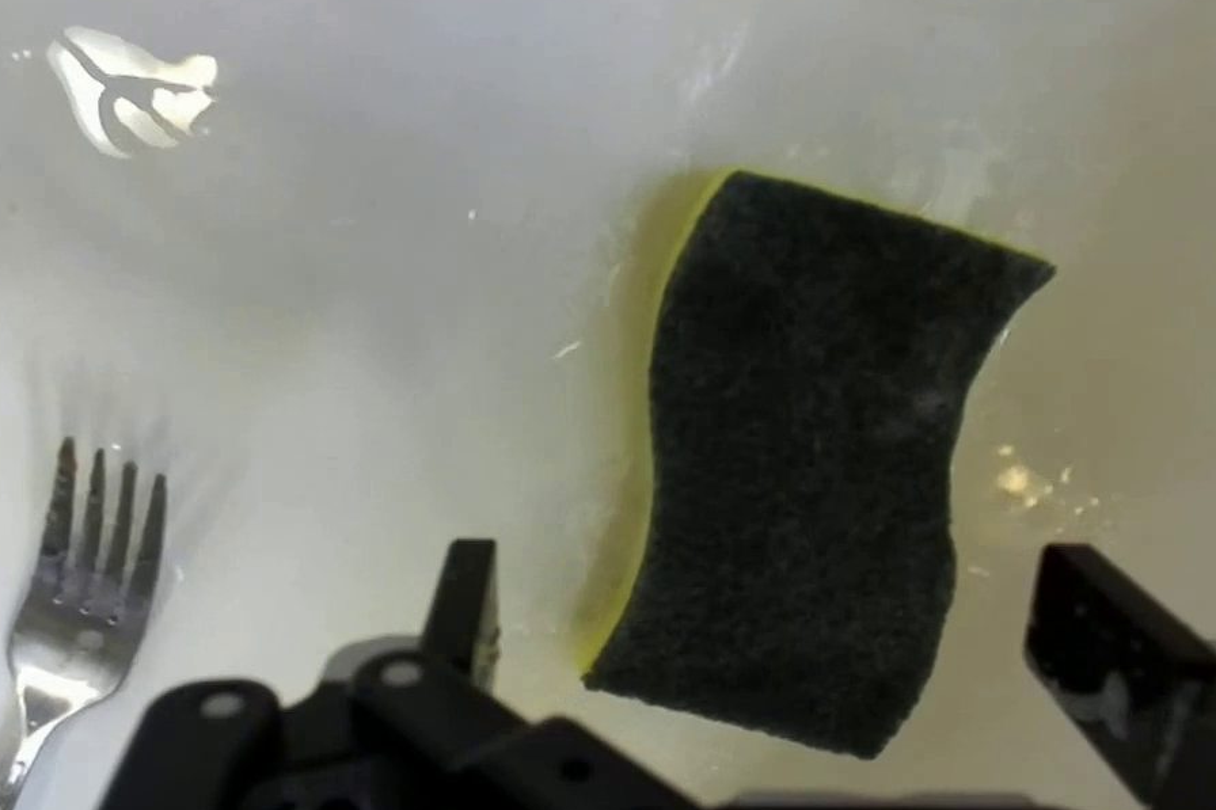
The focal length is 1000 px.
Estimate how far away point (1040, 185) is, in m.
0.217
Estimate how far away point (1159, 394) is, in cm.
23.0
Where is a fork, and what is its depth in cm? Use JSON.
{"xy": [80, 623], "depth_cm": 22.7}
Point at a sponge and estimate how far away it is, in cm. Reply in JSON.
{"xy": [840, 304], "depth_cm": 20.6}
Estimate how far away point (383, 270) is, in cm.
21.4
